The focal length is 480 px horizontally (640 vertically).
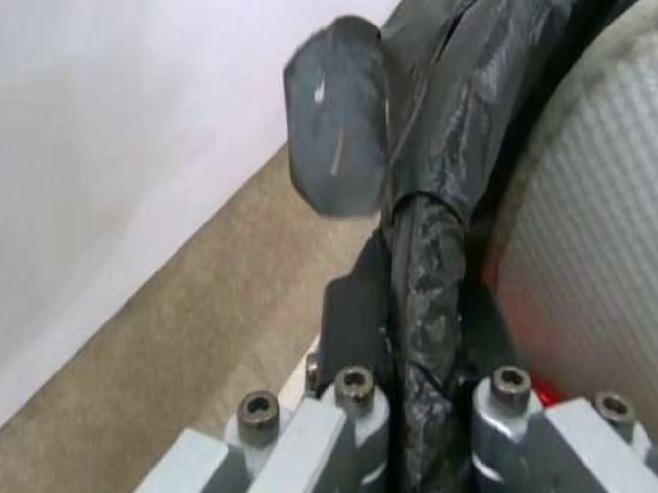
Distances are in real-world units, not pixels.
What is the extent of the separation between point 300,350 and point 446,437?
0.629 metres

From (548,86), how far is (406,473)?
9.0cm

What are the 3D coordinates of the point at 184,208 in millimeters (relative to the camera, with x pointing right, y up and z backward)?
(-192, 38, -658)

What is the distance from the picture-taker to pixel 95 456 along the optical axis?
54.6 centimetres

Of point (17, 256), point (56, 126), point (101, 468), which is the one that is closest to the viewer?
point (56, 126)

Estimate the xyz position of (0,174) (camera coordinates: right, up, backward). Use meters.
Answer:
(-0.225, 0.036, -0.343)

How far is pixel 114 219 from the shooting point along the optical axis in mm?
510

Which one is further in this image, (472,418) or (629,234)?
(629,234)

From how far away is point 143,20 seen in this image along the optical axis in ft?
1.287

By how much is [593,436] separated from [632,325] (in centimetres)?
8.1

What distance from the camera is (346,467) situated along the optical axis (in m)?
0.085

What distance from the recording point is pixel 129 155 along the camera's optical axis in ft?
1.555

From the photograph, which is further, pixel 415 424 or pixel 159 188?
pixel 159 188

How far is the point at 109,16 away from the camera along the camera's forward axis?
0.356 m

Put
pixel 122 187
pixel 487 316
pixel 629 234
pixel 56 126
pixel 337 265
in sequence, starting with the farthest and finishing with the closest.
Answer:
pixel 337 265 → pixel 122 187 → pixel 56 126 → pixel 629 234 → pixel 487 316

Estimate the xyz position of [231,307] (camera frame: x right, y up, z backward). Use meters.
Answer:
(-0.139, -0.067, -0.703)

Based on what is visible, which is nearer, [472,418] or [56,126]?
[472,418]

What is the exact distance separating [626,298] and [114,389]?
0.580 meters

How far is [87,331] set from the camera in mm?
582

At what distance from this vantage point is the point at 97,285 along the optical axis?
1.809ft

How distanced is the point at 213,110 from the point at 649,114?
1.699 feet

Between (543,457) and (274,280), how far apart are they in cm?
68.4

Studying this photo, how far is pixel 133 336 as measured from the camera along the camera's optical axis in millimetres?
627
